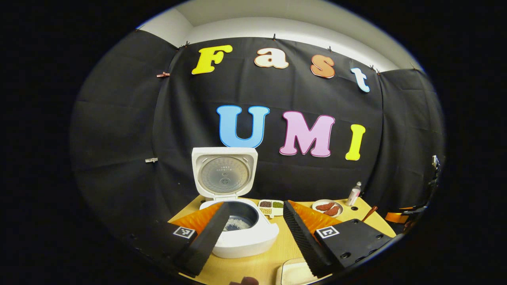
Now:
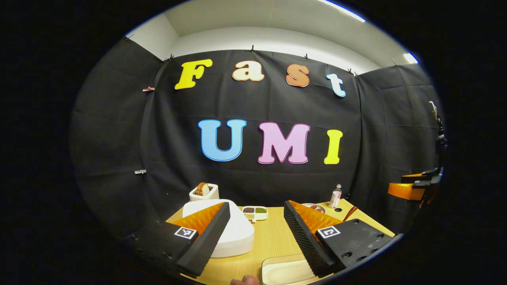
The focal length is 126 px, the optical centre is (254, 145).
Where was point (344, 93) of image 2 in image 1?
[368, 89]
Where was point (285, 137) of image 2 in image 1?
[309, 128]
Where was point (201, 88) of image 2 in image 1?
[221, 73]
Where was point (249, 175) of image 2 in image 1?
[269, 166]
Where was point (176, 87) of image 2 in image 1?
[193, 72]
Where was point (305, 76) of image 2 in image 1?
[330, 67]
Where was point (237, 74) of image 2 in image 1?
[260, 60]
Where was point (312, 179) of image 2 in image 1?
[332, 175]
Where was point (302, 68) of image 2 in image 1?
[327, 59]
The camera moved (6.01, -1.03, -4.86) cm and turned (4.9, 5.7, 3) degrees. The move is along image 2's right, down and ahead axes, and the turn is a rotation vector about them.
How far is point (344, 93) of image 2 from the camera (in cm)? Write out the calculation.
Match in image 1: (368, 89)
Lens distortion: too large to triangulate
Estimated depth: about 79.6 cm
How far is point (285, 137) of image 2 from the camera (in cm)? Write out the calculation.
Match in image 1: (309, 128)
Lens distortion: small
Corrected for the turn = (309, 128) rotated by (-4.9, -5.7, -3) degrees = (294, 137)
Shift in x = 294 - 285 = 9 px, too small to triangulate
Estimated depth: about 80.7 cm
